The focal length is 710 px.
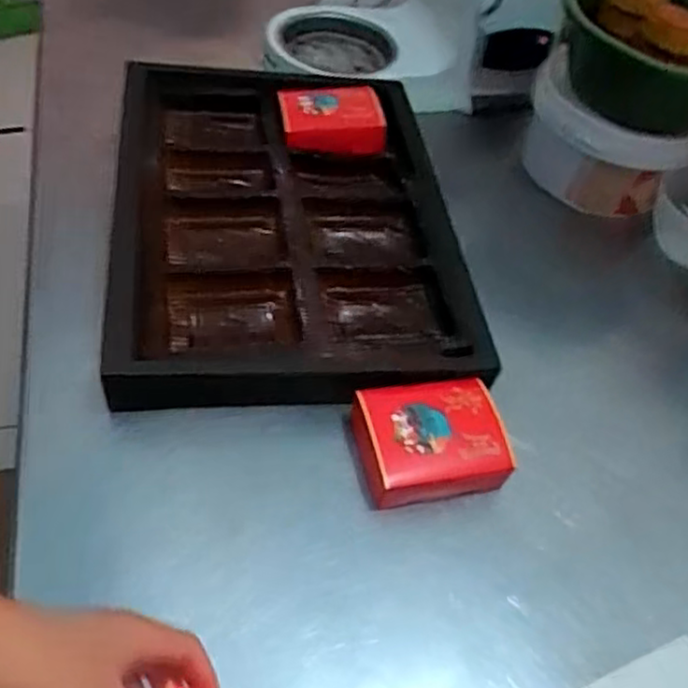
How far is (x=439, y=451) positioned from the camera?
1.829ft

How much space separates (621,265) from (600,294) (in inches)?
1.79

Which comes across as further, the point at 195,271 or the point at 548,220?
the point at 548,220

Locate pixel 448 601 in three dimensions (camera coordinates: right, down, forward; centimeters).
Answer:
(7.7, 19.1, 52.8)

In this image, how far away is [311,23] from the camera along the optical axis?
0.967m

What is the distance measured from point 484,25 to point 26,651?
839mm

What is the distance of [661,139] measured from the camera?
79.3 cm

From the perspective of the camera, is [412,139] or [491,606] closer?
[491,606]

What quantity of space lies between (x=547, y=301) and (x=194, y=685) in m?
0.729

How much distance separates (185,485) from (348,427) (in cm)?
13.8

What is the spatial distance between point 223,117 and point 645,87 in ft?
1.548

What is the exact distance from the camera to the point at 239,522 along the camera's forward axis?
1.782 ft

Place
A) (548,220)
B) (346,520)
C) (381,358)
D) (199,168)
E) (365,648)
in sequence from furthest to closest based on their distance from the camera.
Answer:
(548,220)
(199,168)
(381,358)
(346,520)
(365,648)

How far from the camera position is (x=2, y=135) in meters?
1.965

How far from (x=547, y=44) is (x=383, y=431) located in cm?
64.0

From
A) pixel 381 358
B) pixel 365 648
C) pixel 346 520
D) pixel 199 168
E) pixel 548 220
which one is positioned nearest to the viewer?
pixel 365 648

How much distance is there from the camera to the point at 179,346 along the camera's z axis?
606 mm

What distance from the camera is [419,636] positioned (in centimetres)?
51.1

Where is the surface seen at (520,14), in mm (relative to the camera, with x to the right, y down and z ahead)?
(220, -412, 892)

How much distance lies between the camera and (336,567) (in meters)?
0.535

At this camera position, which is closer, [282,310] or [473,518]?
[473,518]

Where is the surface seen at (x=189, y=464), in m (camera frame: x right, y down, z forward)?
(-0.123, 0.096, 0.568)

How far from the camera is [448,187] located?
100.4cm
